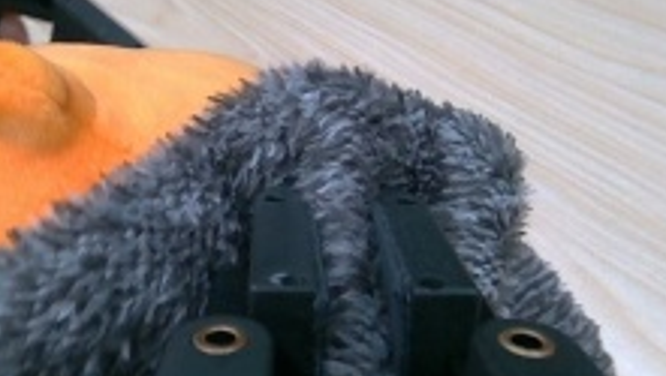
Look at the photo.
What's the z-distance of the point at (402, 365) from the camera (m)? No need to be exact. The camera is 0.08 meters from the point at (402, 365).
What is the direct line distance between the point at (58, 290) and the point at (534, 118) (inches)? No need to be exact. It comes to 9 inches.
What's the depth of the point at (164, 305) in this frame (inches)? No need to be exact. 3 inches or so.
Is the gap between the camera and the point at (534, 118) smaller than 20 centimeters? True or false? false
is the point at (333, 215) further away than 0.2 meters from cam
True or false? false
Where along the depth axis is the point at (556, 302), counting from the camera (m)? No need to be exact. Its depth is about 0.11 meters.
